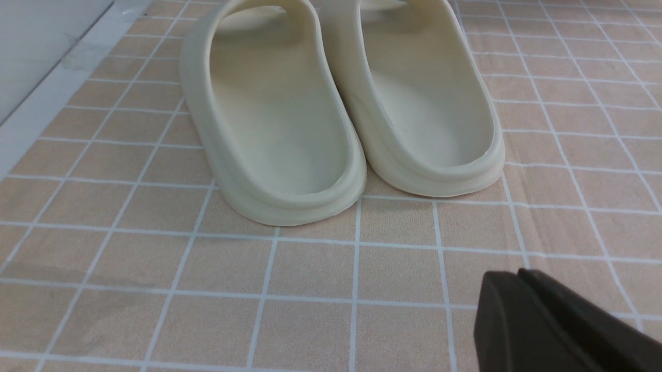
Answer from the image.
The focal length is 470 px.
Input: From this vantage point, how far off is the cream slippers @ column 336, row 104?
Output: 31.2 centimetres
Input: what is distance of the spot at column 645, row 257 to the camera
Output: 27.0 centimetres
Input: I want the one farther from the camera, the spot at column 130, row 335 or the spot at column 419, row 16.
Output: the spot at column 419, row 16
Input: Camera-to-spot at column 632, row 34 range?
Output: 48.7 centimetres
Input: From where this photo was taken, how far away is the spot at column 573, row 187?
Output: 31.4 centimetres
Input: Find the distance between the cream slippers @ column 336, row 104 and the spot at column 384, row 97.
Output: 5.5 centimetres
Input: Tell me the distance from the viewpoint to the spot at column 274, row 133.
Output: 33.2 centimetres
Input: The spot at column 384, row 97 — depth?
Output: 35.2 centimetres
